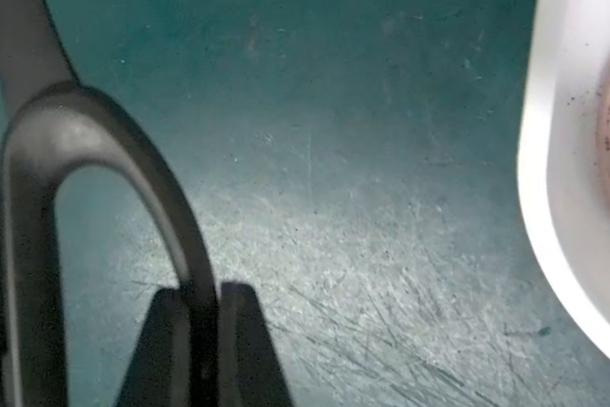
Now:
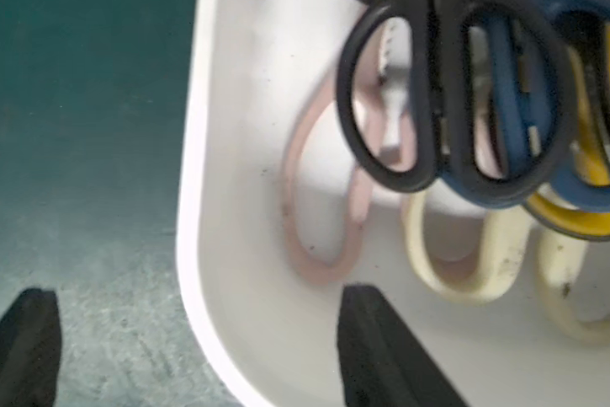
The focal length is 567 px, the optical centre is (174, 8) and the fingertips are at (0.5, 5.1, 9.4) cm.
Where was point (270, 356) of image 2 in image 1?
out of view
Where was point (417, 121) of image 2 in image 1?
out of view
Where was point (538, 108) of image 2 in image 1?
out of view
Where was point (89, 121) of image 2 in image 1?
[344, 38]
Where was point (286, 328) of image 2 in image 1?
out of view
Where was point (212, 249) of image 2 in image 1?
[554, 173]
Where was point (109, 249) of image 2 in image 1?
[369, 177]
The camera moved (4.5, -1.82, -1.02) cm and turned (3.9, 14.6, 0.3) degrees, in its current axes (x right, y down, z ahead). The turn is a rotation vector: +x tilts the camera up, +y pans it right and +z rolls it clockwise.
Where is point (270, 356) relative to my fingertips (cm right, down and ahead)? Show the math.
In image 1: out of view, so can't triangulate
Estimated depth ≈ 16.9 cm
Right of the camera ≈ 2.9 cm
Down from the camera ≈ 9.7 cm
Offset = (right, down, depth) − fingertips = (2.9, 9.7, 16.9) − (0.5, 5.1, 9.4) = (2.4, 4.6, 7.5) cm
Would the fingertips close on that exact spot? no
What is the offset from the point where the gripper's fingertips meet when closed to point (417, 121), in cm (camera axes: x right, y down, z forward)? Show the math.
In image 1: out of view, so can't triangulate
Estimated depth ≈ 17.4 cm
Right of the camera ≈ 7.5 cm
Down from the camera ≈ 3.2 cm
Offset = (right, down, depth) − fingertips = (7.5, 3.2, 17.4) − (0.5, 5.1, 9.4) = (7.0, -1.9, 8.0) cm
Would the fingertips close on that exact spot? no
